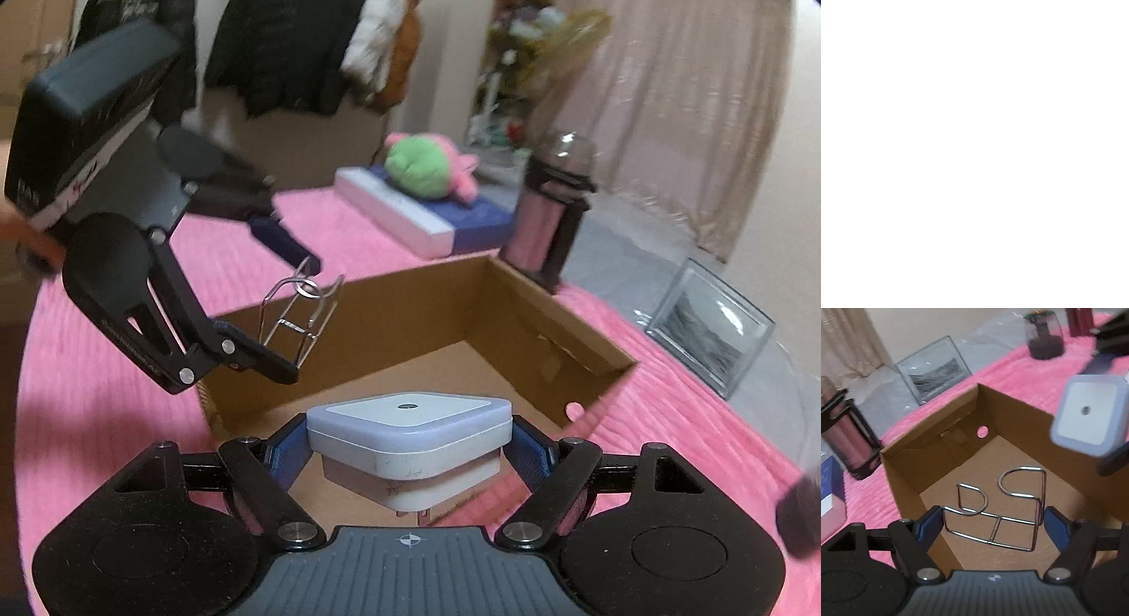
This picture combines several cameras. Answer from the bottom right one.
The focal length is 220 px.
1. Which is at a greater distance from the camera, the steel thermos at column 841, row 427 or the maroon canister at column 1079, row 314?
The maroon canister is more distant.
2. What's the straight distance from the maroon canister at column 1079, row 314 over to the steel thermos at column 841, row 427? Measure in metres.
Somewhere around 0.860 metres.
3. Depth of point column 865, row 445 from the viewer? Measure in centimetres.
54.5 centimetres, roughly.
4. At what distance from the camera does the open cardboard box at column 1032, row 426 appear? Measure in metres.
0.313 metres or so.
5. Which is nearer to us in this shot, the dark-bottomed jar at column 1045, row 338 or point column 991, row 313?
The dark-bottomed jar at column 1045, row 338 is closest.
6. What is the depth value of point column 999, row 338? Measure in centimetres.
Roughly 93.6 centimetres from the viewpoint.
